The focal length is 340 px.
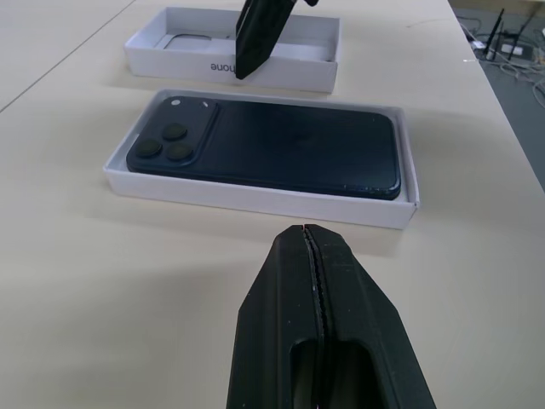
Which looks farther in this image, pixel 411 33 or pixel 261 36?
pixel 411 33

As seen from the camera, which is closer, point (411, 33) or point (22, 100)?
point (22, 100)

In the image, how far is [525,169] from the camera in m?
0.219

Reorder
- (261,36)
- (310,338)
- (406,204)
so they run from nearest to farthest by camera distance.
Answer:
(310,338)
(406,204)
(261,36)

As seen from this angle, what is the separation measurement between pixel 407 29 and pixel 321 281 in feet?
1.291

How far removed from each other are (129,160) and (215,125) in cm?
5.5

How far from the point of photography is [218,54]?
257 mm

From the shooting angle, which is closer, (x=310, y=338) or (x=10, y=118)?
(x=310, y=338)

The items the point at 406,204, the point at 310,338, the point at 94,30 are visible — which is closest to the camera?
the point at 310,338

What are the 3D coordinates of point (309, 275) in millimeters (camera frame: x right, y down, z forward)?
(8, 14, 69)

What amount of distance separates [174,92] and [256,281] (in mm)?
197

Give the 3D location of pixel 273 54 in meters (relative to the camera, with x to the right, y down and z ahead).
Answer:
(0.001, -0.139, 0.305)

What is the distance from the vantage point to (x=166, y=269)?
0.529 ft

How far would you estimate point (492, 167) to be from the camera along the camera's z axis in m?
0.219

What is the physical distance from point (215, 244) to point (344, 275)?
0.110 meters

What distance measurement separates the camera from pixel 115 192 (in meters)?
0.193

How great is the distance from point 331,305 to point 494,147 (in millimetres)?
233

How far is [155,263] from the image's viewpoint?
0.536 feet

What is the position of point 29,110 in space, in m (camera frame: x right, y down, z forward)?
(-0.180, -0.071, 0.246)

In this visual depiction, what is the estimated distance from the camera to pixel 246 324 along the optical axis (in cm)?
6.4

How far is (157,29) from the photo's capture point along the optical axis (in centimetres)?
30.9

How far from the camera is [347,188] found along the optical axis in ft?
0.569

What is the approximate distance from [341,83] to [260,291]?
0.827 feet
